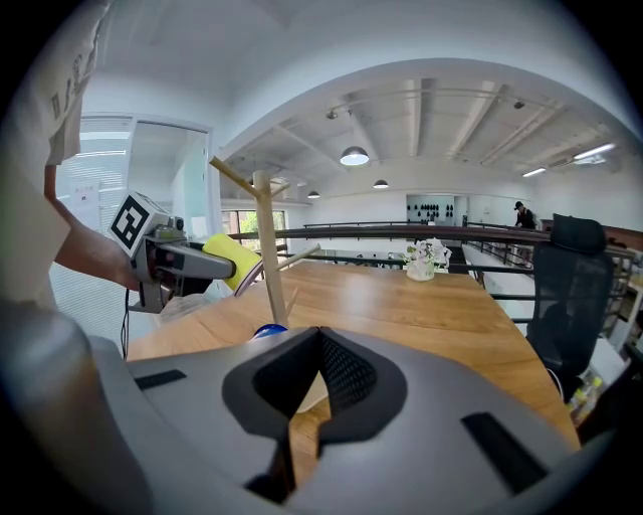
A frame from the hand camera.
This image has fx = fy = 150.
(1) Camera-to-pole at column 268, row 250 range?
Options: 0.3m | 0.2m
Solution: 0.2m
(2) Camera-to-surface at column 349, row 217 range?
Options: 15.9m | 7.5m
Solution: 7.5m
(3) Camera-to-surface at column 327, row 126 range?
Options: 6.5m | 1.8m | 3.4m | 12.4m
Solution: 3.4m
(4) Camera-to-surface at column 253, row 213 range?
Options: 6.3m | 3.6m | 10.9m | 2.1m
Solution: 6.3m
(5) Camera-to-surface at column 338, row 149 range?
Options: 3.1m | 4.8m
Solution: 4.8m
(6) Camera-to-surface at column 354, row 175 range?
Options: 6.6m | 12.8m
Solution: 6.6m
